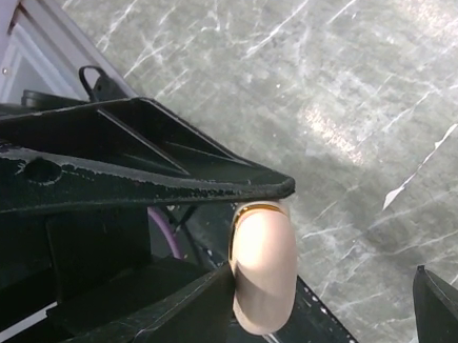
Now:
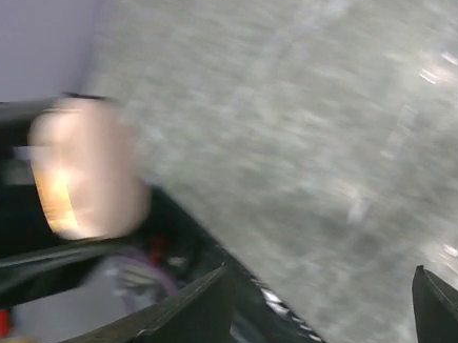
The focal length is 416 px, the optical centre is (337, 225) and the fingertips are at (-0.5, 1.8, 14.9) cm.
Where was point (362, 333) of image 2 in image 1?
[376, 315]
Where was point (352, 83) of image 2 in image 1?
[410, 55]
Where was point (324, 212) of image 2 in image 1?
[356, 188]
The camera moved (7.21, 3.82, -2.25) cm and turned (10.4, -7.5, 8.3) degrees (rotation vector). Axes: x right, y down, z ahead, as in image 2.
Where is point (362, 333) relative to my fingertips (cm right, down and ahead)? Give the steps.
In image 1: (376, 315)
Lens distortion: small
Corrected for the turn = (376, 315) rotated by (-10.4, 7.5, -8.3) degrees = (455, 390)
Disparity in x = 455 - 362 = 93 px
Pixels from centre = 455 - 337 = 118 px
Depth = (focal length * move right - pixels from centre * move ahead) / disparity = (416 * 7.21 - 118 * (-2.25)) / 93 = (2999.36 - (-265.5)) / 93 = 3264.86 / 93 = 35.1 cm
Right of the camera = (x - centre x) * depth / focal length = (362 - 337) * 35.1 / 416 = 2.1 cm
Down from the camera = (y - centre y) * depth / focal length = (333 - 225) * 35.1 / 416 = 9.1 cm
From the fingertips = (right, down, depth) - fingertips = (2.1, 9.1, 35.1) - (-0.5, 1.8, 14.9) = (2.6, 7.3, 20.2) cm
If I closed now, would that point be between the fingertips? no
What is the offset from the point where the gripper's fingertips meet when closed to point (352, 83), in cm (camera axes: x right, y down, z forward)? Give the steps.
In image 1: (410, 55)
Lens distortion: small
Corrected for the turn = (410, 55) rotated by (-10.4, 7.5, -8.3) degrees = (442, 122)
Disparity in x = 442 - 352 = 90 px
Pixels from centre = 442 - 337 = 105 px
Depth = (focal length * move right - pixels from centre * move ahead) / disparity = (416 * 7.21 - 105 * (-2.25)) / 90 = (2999.36 - (-236.25)) / 90 = 3235.61 / 90 = 36.0 cm
Right of the camera = (x - centre x) * depth / focal length = (352 - 337) * 36.0 / 416 = 1.3 cm
Down from the camera = (y - centre y) * depth / focal length = (83 - 225) * 36.0 / 416 = -12.3 cm
From the fingertips = (right, down, depth) - fingertips = (1.3, -12.3, 36.0) - (-0.5, 1.8, 14.9) = (1.8, -14.1, 21.1) cm
If I closed now, would that point be between the fingertips? no
